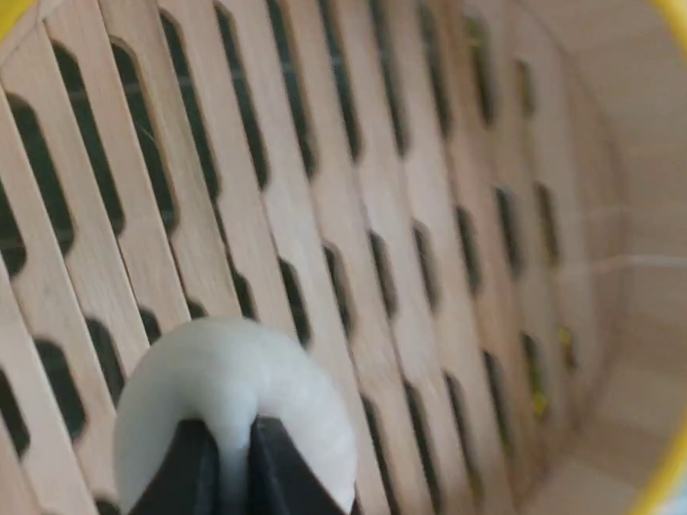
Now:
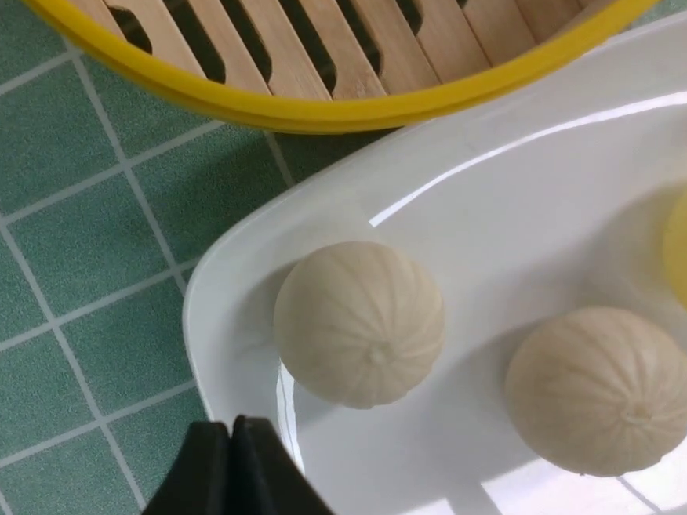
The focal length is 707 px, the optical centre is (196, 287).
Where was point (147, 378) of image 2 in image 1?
out of view
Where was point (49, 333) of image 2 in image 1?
out of view
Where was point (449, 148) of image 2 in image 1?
out of view
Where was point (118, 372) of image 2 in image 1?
out of view
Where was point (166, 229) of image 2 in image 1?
out of view
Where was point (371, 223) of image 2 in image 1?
out of view
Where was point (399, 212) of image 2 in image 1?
out of view
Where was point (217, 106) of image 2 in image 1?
out of view
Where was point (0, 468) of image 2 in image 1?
out of view
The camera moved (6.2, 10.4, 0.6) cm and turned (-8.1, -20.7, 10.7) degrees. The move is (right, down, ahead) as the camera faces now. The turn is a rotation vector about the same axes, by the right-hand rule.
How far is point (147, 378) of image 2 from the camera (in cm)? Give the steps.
Same point in image 1: out of view, so can't triangulate
Depth by eye ≈ 25.4 cm
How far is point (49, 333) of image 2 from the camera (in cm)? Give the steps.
Same point in image 1: out of view, so can't triangulate
Depth by eye ≈ 25.4 cm
